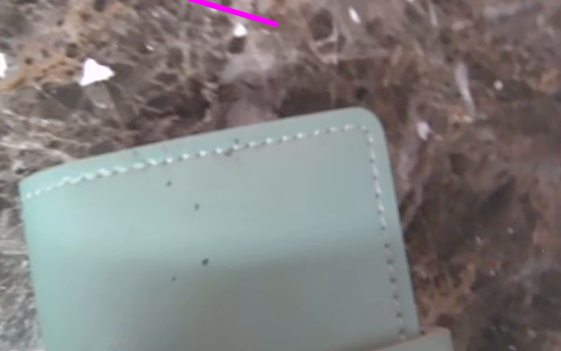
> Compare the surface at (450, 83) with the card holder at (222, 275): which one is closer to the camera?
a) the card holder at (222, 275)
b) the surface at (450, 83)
a) the card holder at (222, 275)
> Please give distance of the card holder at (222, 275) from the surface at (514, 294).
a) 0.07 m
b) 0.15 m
a) 0.07 m
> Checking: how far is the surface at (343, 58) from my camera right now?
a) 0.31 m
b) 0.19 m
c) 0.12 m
c) 0.12 m
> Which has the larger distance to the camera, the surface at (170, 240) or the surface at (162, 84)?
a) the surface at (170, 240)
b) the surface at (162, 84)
b) the surface at (162, 84)
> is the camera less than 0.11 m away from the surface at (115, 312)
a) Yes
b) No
a) Yes
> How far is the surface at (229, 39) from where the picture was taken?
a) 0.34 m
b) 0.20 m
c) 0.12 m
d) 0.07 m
c) 0.12 m
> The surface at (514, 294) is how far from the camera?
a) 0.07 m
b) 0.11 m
b) 0.11 m
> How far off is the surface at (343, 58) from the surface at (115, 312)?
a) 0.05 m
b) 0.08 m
b) 0.08 m
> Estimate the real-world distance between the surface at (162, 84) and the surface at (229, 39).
0.02 m
